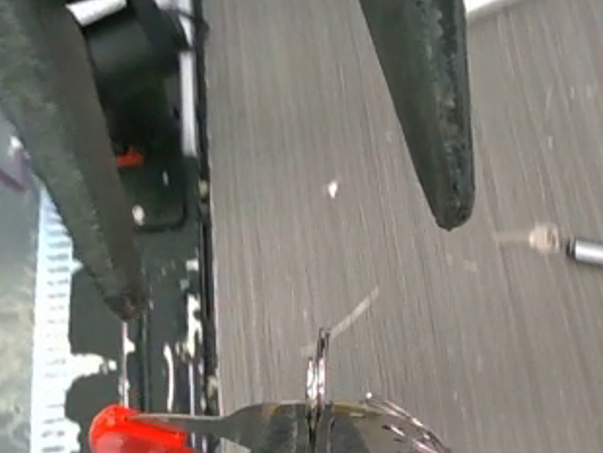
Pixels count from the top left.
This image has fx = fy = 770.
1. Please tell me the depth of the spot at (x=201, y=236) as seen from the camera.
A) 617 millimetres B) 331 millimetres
A
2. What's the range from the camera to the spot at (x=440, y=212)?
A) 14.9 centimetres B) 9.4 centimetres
A
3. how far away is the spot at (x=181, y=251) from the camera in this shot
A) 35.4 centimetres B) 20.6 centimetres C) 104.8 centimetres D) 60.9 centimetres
D
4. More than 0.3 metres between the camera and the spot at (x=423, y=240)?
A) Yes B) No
A
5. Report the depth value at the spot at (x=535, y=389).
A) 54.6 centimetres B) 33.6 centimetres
A
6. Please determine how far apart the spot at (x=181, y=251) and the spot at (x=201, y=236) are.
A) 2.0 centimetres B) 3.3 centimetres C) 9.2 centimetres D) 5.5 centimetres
A
